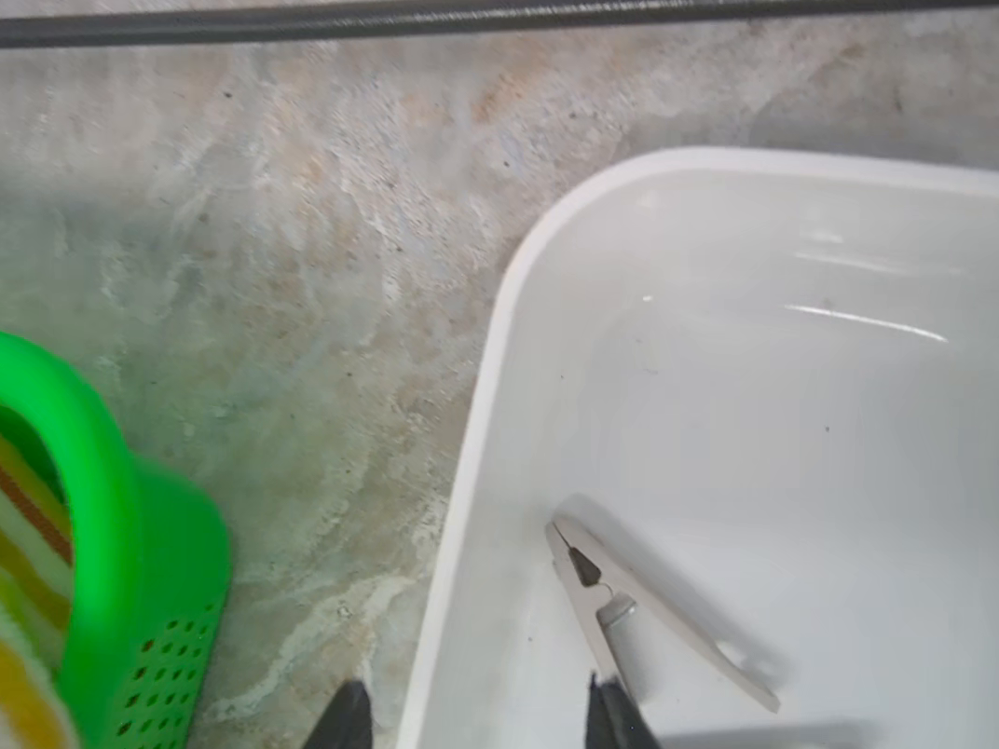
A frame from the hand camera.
Looking down the gripper's axis, how far ahead of the tips is the white tub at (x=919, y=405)?
[A] 0.05 m
[B] 0.21 m
[C] 0.10 m
[C]
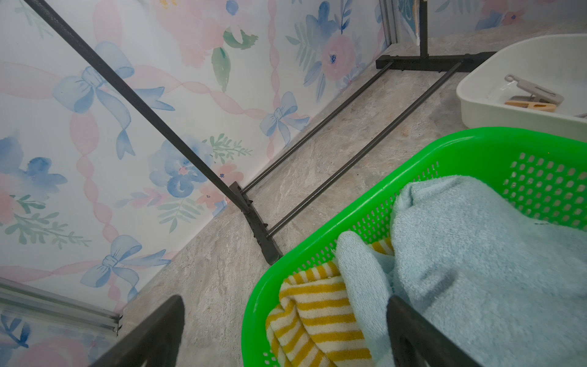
Looking down the gripper's axis, how far ahead of the tips is the yellow-striped towel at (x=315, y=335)?
[A] 0.07 m
[B] 0.13 m
[A]
